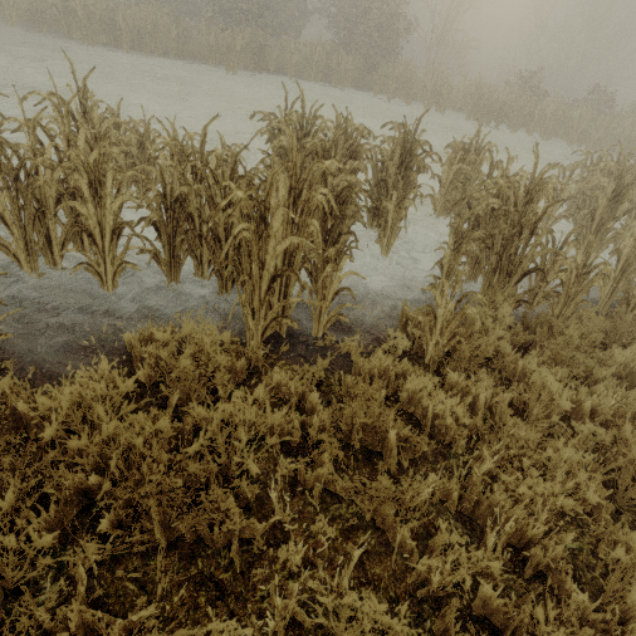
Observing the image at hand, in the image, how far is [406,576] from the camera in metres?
2.71

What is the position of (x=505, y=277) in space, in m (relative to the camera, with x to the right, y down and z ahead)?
(2.31, -0.51, 4.73)

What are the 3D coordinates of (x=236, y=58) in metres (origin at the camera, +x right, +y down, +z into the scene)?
(-3.45, -11.23, 16.84)

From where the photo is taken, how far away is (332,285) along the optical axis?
4057 millimetres

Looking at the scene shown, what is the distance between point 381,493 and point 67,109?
181 inches

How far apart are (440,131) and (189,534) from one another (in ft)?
55.5

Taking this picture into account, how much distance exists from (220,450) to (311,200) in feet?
7.49

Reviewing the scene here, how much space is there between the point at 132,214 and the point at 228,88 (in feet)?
37.3

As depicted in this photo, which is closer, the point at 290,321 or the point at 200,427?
the point at 200,427

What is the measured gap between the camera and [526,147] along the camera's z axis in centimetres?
1596

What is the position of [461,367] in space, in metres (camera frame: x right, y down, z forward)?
(1.47, 0.49, 4.03)

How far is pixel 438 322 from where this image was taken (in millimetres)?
4021

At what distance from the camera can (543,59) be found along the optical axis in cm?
3314

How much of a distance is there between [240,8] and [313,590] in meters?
22.7

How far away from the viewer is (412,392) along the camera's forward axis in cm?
369

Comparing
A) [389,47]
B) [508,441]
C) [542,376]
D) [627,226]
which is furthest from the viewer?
[389,47]

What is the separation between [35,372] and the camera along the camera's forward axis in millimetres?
3597

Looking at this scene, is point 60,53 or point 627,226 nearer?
point 627,226

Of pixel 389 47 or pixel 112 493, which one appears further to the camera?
pixel 389 47

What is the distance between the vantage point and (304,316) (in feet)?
15.6

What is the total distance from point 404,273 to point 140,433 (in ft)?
13.7

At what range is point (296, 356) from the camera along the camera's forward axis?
13.6 ft

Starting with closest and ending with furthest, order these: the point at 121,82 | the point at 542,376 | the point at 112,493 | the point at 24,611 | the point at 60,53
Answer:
the point at 24,611 < the point at 112,493 < the point at 542,376 < the point at 121,82 < the point at 60,53
